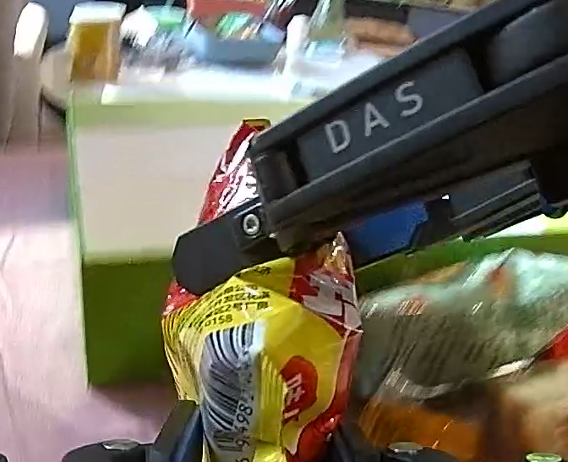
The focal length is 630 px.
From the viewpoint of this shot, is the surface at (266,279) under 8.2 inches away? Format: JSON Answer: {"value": true}
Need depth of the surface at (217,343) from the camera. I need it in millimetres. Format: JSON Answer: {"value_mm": 114}
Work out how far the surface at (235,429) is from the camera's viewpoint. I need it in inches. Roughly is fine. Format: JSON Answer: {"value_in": 5}
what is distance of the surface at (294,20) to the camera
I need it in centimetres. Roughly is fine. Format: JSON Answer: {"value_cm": 135}
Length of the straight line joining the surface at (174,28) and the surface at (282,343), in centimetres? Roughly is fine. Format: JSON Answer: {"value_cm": 120}
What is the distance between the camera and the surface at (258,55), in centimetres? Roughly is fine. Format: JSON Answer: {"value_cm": 114}
